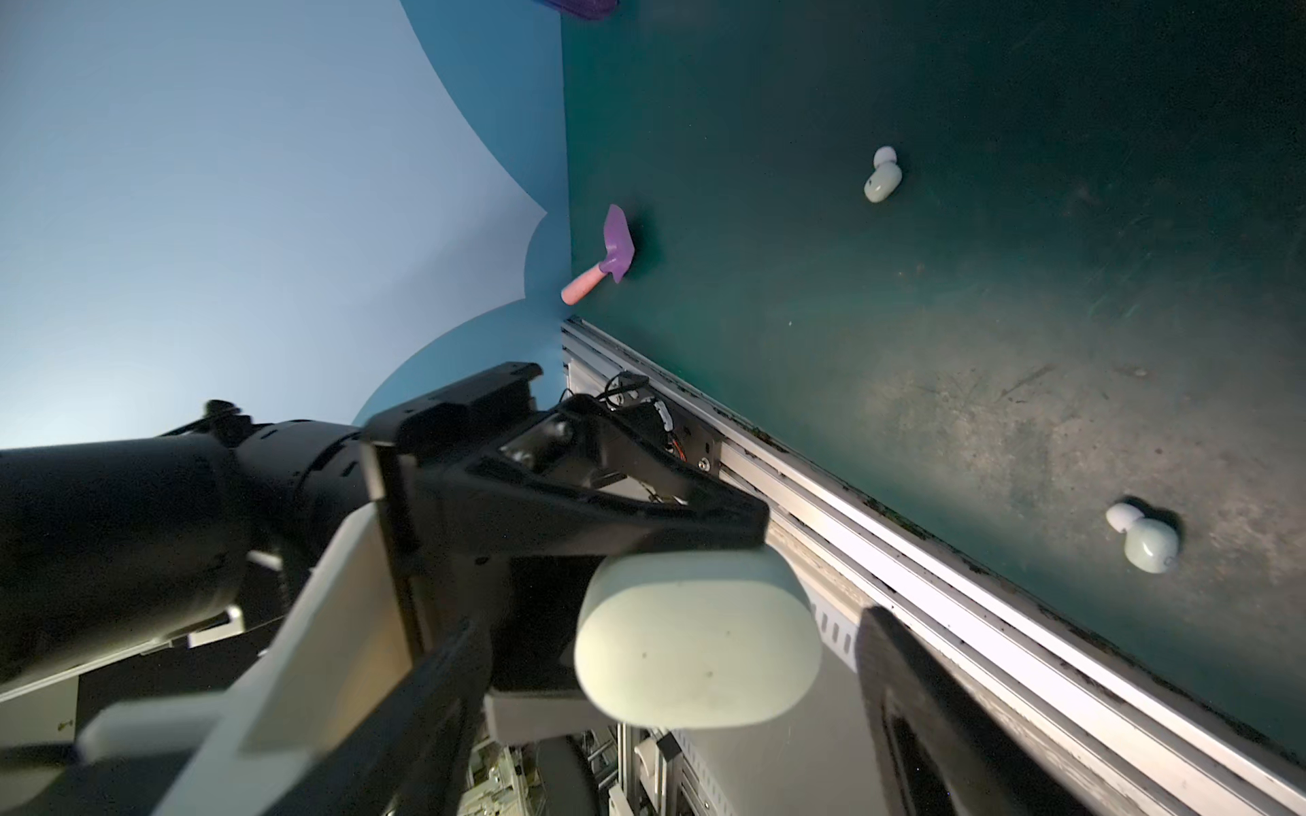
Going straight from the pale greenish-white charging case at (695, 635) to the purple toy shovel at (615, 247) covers 47.1 cm.
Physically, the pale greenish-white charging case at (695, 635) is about 5.6 cm in length.
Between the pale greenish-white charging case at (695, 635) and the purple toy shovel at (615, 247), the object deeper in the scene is the purple toy shovel.
